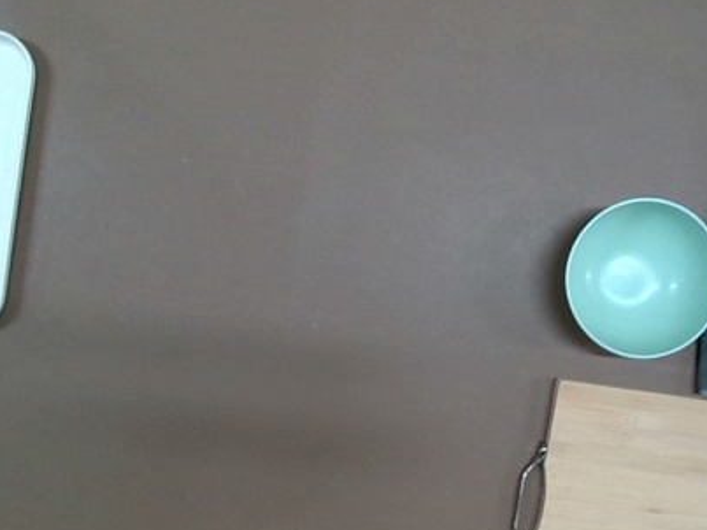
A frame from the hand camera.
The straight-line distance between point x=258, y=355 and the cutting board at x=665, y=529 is 0.40 m.
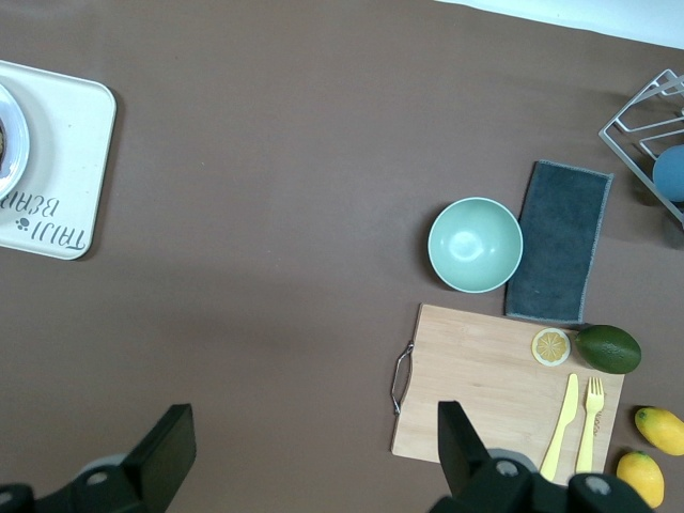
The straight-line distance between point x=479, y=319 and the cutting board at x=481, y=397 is 0.12 m.
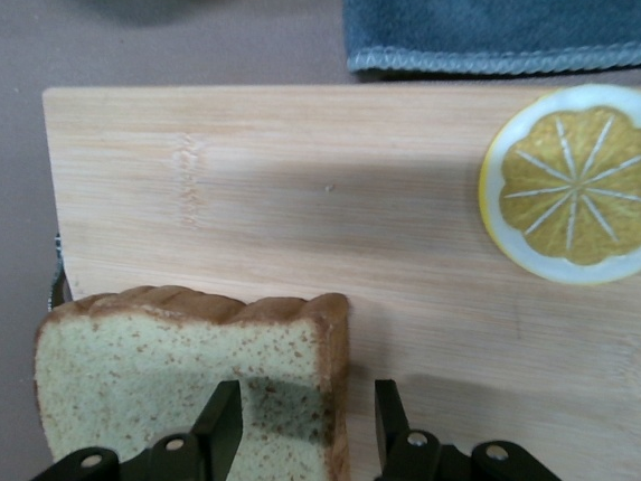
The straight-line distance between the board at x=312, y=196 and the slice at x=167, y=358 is 0.09 m.
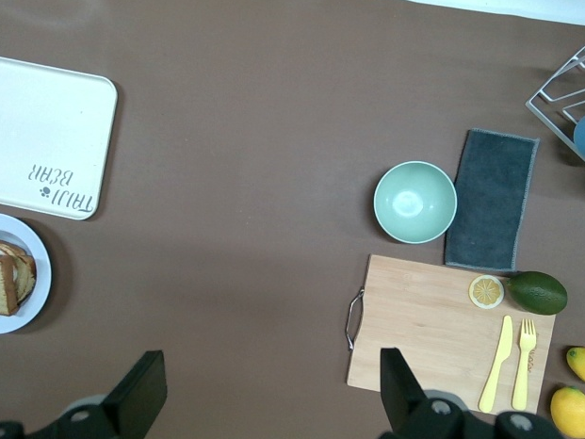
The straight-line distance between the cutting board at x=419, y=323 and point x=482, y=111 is 0.38 m.
